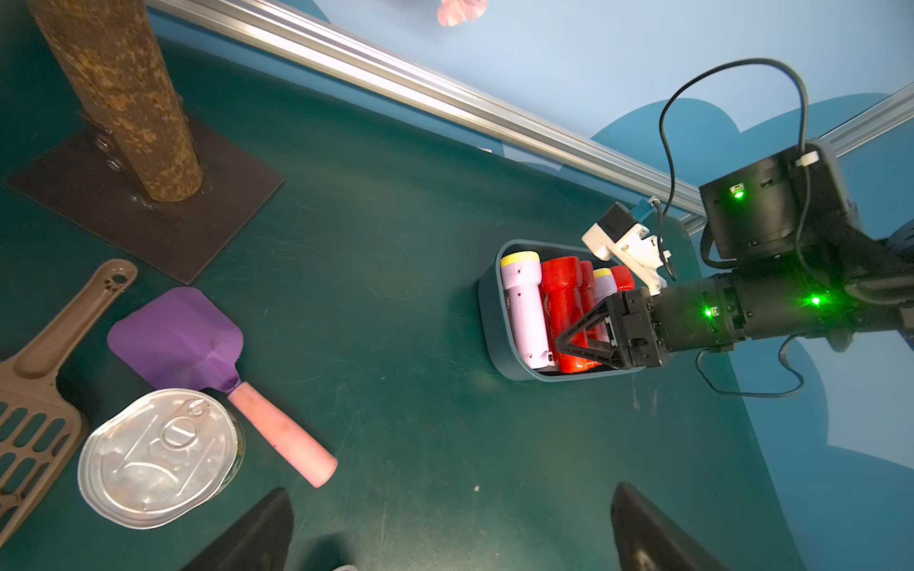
tool tip to the tin can near x=160, y=458, distance please
Use cm. No need to be exact.

21 cm.

Report fingertip-to-pink handle near x=293, y=443 range. Use cm. No need to be exact.

21 cm.

